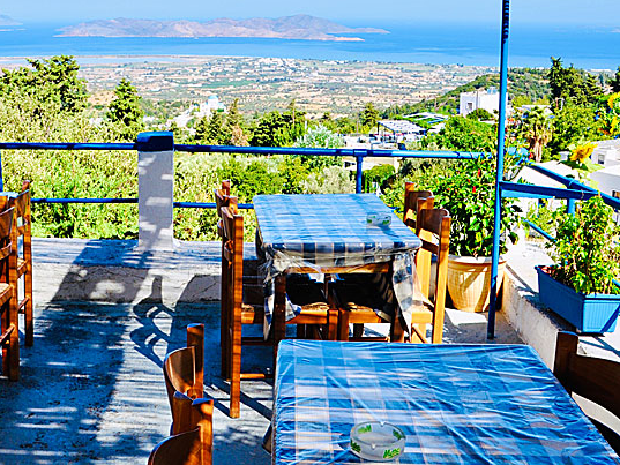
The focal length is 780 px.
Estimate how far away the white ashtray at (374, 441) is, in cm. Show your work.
Edge pixels: (349, 440), (405, 440)
Physical span ≈ 12.2 cm
Apparent span = 405 - 349 = 56 px
Depth = focal length * physical span / apparent span = 780 * 12.2 / 56 = 169.9 cm
